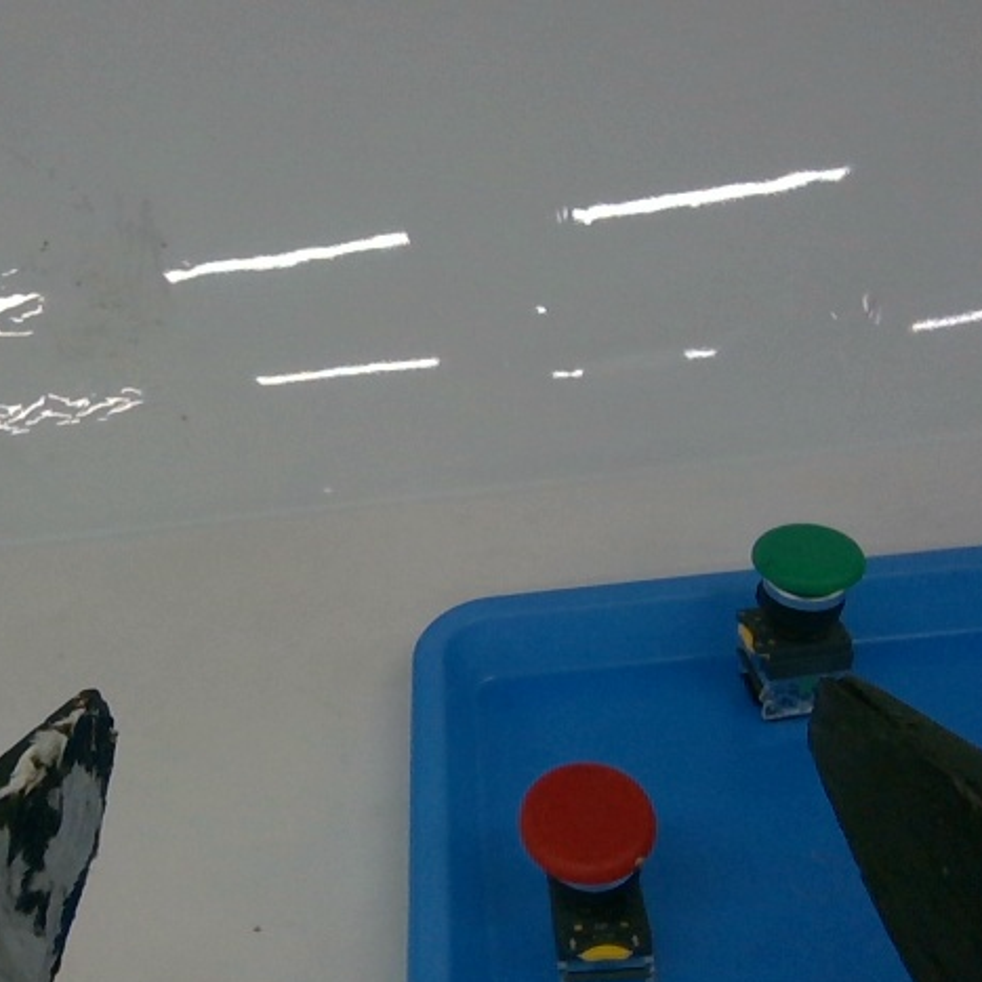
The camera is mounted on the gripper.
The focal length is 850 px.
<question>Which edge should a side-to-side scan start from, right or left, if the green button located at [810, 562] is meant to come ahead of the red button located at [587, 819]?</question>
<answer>right</answer>
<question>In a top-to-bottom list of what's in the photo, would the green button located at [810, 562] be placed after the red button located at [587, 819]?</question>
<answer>no</answer>
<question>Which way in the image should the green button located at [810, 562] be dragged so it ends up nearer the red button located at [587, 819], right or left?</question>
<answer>left</answer>
